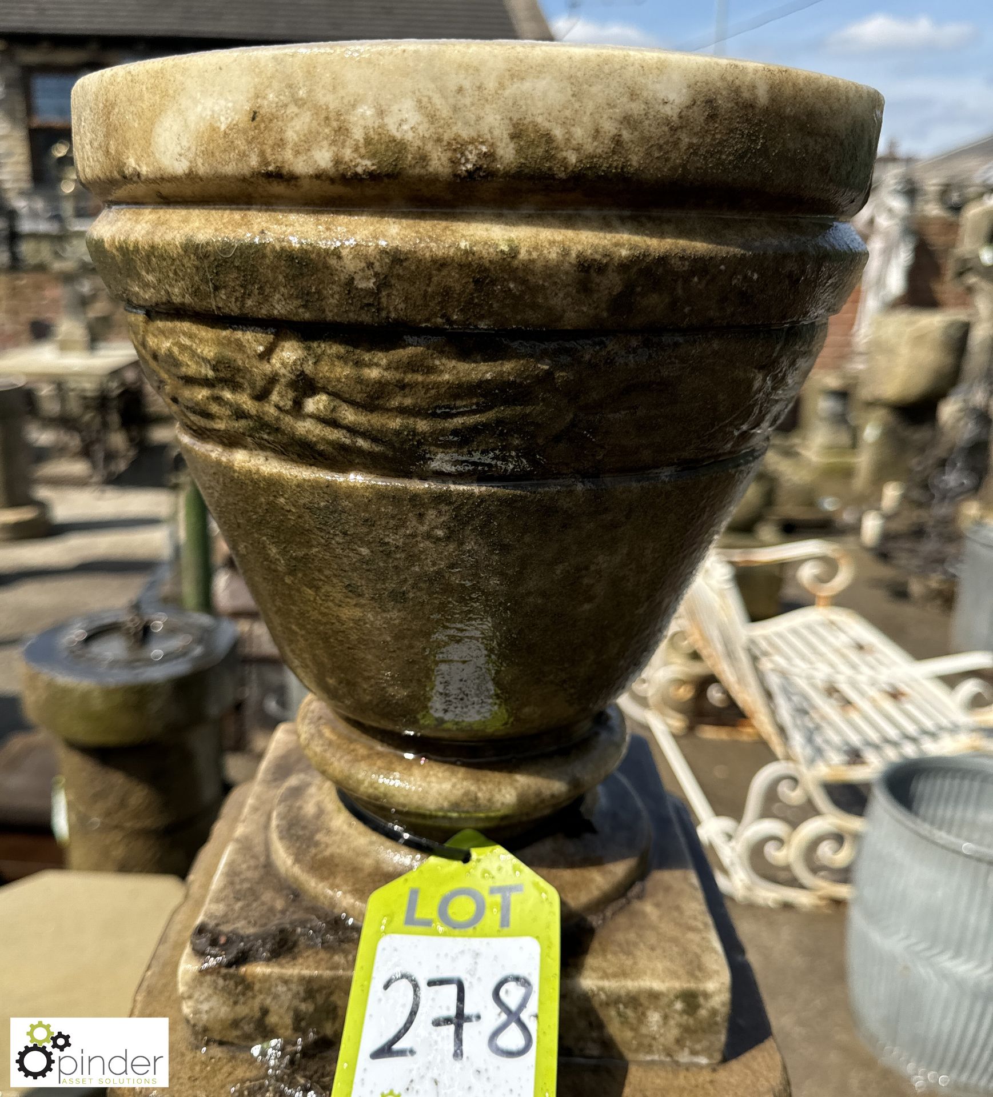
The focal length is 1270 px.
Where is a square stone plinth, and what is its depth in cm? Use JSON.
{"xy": [315, 949], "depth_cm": 55.5}
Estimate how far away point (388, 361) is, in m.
0.45
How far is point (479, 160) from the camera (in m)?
0.42
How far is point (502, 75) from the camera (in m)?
0.42
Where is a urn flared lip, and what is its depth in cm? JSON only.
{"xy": [473, 127], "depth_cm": 42.3}
